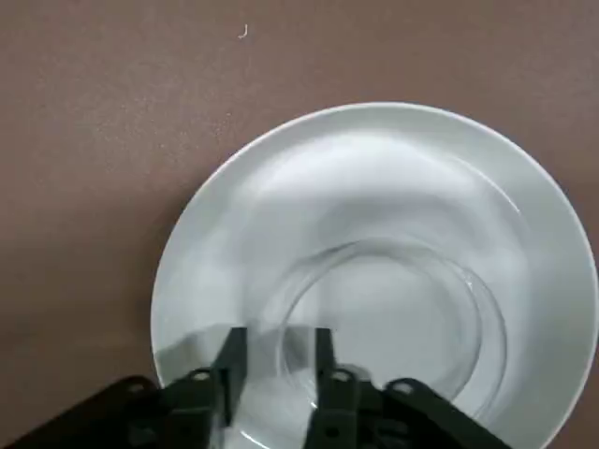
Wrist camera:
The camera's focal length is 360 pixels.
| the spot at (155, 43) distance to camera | 14.6 centimetres |
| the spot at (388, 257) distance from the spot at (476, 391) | 7.7 centimetres |
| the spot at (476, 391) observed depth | 16.7 centimetres |
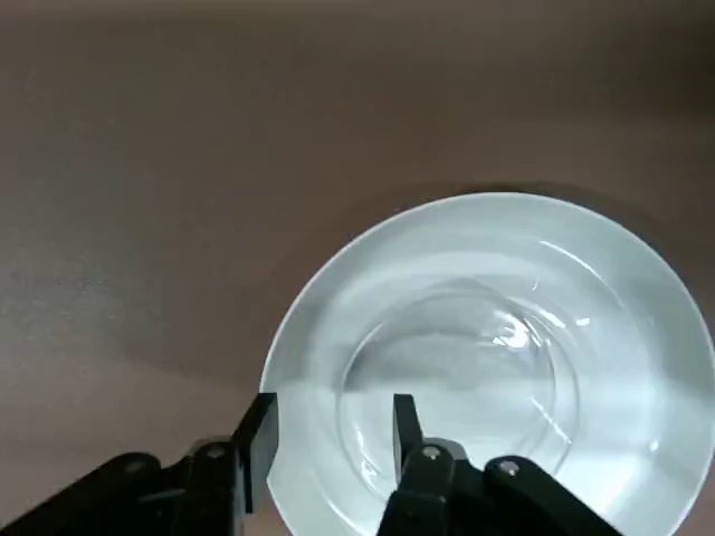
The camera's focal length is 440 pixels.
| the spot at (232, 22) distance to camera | 16.8 centimetres |
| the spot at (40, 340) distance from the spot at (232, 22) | 15.5 centimetres |
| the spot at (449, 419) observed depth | 18.5 centimetres |
